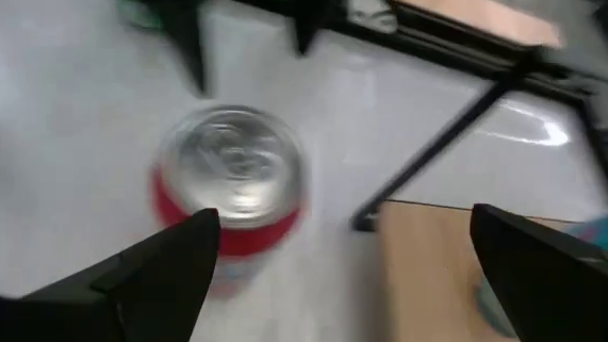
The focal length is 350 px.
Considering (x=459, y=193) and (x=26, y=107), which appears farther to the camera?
(x=459, y=193)

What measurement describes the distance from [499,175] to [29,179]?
0.392 m

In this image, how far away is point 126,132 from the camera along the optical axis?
250 mm

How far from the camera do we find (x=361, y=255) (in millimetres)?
256

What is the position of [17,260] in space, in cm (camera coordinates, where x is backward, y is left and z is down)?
(-19.6, 16.2, 5.1)

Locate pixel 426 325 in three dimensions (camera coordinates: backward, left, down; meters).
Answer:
(-0.197, -0.072, 0.090)

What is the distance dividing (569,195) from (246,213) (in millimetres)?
386

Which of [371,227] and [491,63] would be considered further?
[491,63]

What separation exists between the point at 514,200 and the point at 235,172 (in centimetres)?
31.2

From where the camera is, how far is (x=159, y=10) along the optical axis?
126 mm

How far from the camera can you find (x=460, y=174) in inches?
12.77

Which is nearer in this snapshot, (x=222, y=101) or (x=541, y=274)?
(x=541, y=274)

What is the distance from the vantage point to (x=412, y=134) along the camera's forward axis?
332 millimetres

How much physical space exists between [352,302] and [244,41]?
9.87 inches

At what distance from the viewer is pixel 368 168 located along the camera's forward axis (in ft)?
0.973

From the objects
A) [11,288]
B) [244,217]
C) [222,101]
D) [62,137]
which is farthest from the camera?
[222,101]

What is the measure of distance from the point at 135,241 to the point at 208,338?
0.246 feet

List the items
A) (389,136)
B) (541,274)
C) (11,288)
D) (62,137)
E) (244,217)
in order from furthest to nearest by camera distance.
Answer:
(389,136), (62,137), (11,288), (244,217), (541,274)

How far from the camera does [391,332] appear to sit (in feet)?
0.636

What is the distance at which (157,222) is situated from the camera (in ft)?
0.743

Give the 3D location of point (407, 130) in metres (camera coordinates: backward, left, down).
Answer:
(-0.332, -0.101, -0.040)

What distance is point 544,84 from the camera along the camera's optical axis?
42.4 cm

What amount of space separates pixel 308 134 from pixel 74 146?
0.566 feet
